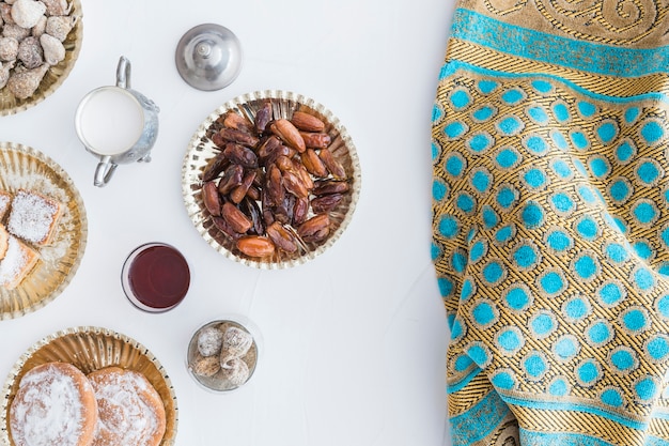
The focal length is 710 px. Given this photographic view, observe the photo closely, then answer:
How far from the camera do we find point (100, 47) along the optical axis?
3.62 feet

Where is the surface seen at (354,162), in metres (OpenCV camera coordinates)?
(0.03, -0.09, 1.07)

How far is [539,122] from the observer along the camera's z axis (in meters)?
1.06

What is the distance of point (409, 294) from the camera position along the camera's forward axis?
1.11m

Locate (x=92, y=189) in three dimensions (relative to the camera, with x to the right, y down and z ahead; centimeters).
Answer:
(-37, -5, 109)

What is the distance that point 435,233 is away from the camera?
1099 millimetres

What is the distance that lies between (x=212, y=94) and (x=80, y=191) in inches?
9.9

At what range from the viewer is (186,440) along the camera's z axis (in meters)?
1.10

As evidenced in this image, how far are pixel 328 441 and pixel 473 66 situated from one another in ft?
2.06

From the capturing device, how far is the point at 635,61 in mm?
1101

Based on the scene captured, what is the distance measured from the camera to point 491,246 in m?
1.04

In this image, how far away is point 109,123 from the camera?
3.33ft

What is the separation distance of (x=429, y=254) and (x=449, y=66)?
29 cm

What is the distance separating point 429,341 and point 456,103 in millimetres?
376

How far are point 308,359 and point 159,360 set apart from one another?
0.23m

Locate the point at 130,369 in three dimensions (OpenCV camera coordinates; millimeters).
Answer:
(-305, 220, 1062)

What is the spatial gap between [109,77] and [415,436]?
2.41 feet

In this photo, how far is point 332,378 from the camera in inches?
43.6
